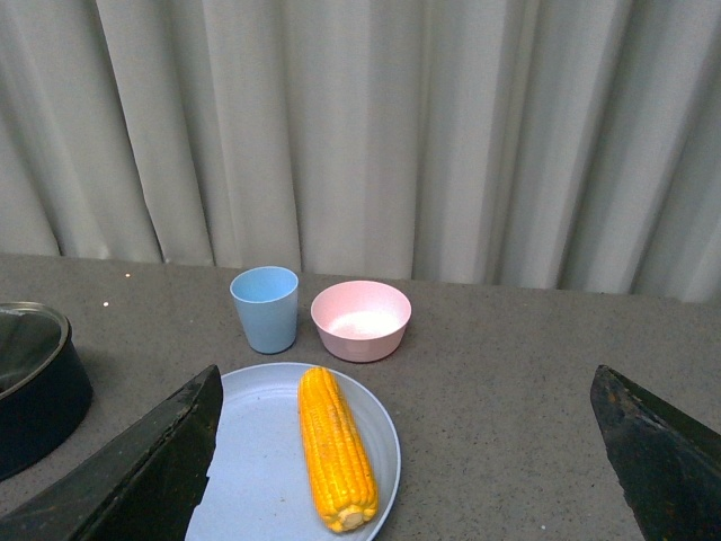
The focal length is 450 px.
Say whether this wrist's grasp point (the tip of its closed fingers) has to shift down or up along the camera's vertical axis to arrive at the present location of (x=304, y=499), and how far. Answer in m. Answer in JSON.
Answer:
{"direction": "down", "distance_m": 0.164}

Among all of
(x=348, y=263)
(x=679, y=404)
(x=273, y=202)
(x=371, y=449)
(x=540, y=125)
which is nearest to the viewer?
(x=371, y=449)

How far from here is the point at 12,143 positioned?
65.1 centimetres

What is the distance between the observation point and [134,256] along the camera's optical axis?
73.7cm

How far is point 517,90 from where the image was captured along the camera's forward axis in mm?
565

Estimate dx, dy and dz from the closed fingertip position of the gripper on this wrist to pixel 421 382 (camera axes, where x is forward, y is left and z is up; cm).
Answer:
(39.4, -5.9, -9.5)

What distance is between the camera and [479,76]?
1.752 ft

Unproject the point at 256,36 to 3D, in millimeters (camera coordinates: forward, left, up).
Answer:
(527, 124, 283)

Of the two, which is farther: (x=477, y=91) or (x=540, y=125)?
(x=540, y=125)

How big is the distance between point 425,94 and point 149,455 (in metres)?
0.581

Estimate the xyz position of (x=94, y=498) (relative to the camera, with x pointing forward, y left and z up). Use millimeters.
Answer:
(62, 37, -31)

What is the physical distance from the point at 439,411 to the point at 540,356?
15.6 centimetres

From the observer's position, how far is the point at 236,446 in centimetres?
41.7

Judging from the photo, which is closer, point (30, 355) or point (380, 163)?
point (30, 355)

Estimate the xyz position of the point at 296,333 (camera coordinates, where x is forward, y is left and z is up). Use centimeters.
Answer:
(55.8, 8.0, -7.1)

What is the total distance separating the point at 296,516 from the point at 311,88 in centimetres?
47.9

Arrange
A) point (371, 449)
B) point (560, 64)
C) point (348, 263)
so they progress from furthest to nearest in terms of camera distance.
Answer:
1. point (348, 263)
2. point (560, 64)
3. point (371, 449)

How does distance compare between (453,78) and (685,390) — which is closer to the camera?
(685,390)

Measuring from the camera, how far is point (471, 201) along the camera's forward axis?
0.618 meters

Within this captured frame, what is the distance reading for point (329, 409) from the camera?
15.73 inches

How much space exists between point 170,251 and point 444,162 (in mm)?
448

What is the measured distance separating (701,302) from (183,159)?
2.493ft

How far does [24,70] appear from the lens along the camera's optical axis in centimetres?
58.9

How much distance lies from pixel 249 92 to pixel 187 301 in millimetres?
295

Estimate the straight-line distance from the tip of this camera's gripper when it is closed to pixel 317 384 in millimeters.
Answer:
344

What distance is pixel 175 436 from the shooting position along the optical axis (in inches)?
3.06

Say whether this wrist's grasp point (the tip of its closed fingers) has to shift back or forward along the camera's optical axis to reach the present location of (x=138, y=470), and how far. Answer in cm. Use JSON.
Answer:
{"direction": "back", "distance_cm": 3.2}
